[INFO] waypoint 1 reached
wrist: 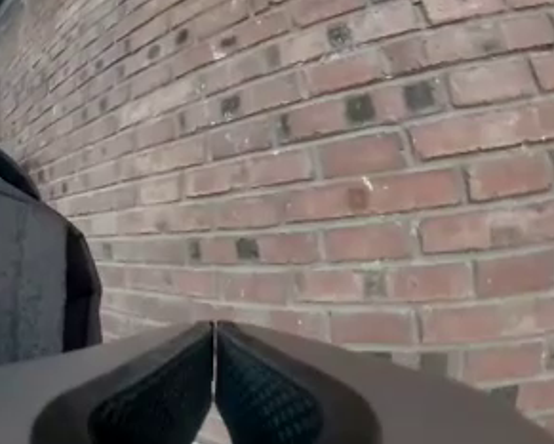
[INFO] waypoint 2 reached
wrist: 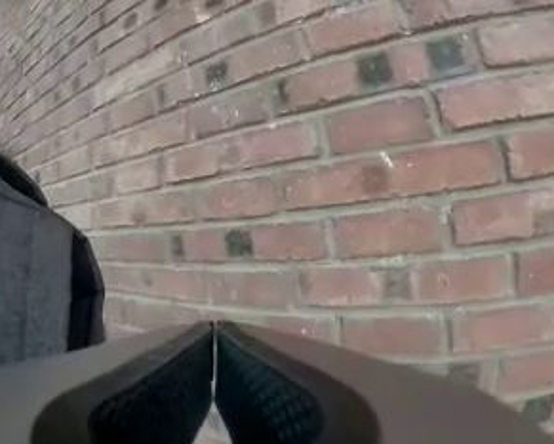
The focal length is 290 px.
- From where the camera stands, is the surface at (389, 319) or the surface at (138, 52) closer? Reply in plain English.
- Comparing the surface at (389, 319) with the surface at (138, 52), the nearer to the camera is the surface at (389, 319).
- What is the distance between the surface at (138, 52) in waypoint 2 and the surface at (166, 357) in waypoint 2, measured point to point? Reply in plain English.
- Straight-line distance, the surface at (138, 52) in waypoint 2 to the surface at (166, 357) in waypoint 2: 504 millimetres.
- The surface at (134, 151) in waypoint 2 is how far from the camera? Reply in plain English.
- The z-distance from the camera to the surface at (134, 151) in waypoint 2 is 421 millimetres.
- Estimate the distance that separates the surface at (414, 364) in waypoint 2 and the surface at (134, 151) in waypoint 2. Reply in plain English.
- Taking depth into account, the surface at (414, 364) in waypoint 2 and the surface at (134, 151) in waypoint 2 are 490 millimetres apart.
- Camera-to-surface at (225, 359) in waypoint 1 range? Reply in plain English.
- From the lens, the surface at (225, 359) in waypoint 1 is about 101 millimetres away.
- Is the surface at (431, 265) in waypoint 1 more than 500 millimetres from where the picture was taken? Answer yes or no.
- No
